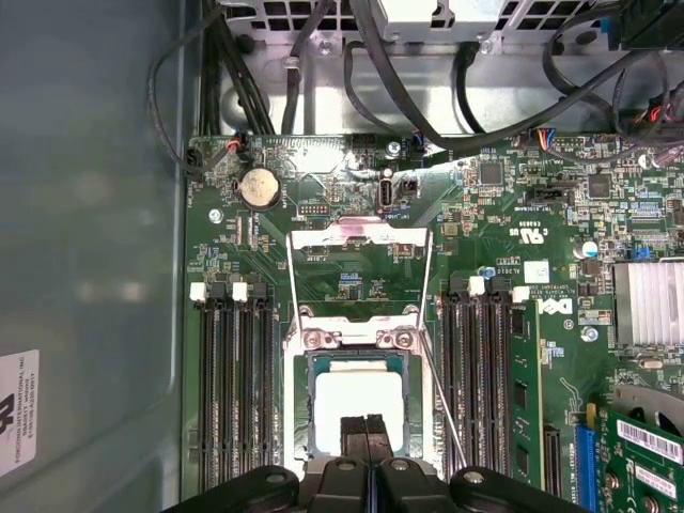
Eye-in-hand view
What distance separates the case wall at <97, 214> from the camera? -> The case wall at <97, 214> has a depth from the camera of 14.8 centimeters.
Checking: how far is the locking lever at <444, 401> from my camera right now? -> The locking lever at <444, 401> is at a depth of 21.3 centimeters.
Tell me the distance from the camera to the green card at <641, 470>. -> Seen from the camera, the green card at <641, 470> lies at a depth of 17.4 centimeters.
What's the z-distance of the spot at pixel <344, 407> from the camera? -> The estimated depth of the spot at pixel <344, 407> from the camera is 20.6 centimeters.
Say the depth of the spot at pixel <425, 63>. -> The range from the camera to the spot at pixel <425, 63> is 24.5 centimeters.
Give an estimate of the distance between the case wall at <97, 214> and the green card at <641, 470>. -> The case wall at <97, 214> and the green card at <641, 470> sit about 23.6 centimeters from each other.
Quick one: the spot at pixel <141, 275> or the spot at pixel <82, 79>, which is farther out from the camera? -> Given the spot at pixel <82, 79> and the spot at pixel <141, 275>, the farther one from the lens is the spot at pixel <141, 275>.
